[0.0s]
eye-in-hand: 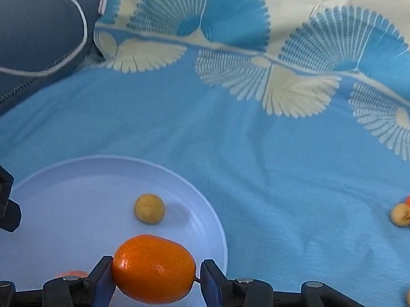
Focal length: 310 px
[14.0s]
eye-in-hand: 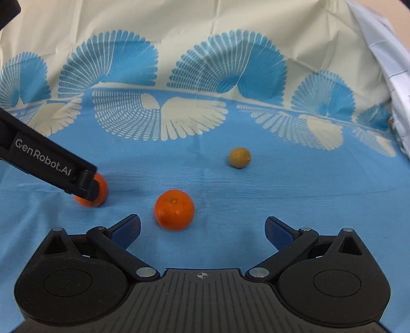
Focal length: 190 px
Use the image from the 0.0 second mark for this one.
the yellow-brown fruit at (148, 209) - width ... 3 cm.
